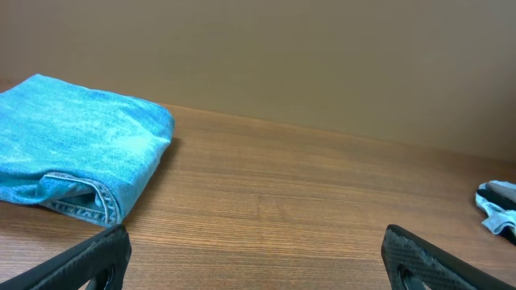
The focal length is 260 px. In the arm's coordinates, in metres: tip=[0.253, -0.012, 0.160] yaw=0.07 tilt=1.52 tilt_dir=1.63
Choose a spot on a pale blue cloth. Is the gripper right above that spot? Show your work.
Pale blue cloth: at (86, 137)
Where the gripper would land: below the image
Offset right in the image ~ -0.198 m
Offset up in the image ~ 0.229 m
Image right, in the arm's axes = (cos(yaw), sin(yaw)) = (cos(0.07), sin(0.07)) = (0.998, 0.070)
Image up, in the arm's axes = (-sin(yaw), cos(yaw)) = (-0.070, 0.998)
Move = offset right * image right + offset up * image up = -0.198 * (0.998, 0.070) + 0.229 * (-0.070, 0.998) = (-0.214, 0.215) m
Target = tip + move = (0.253, -0.012) + (-0.214, 0.215) = (0.039, 0.203) m
Distance to move = sqrt((-0.214)**2 + 0.215**2) = 0.303 m
Lined up (within 0.02 m)? 0.303 >= 0.02, so no
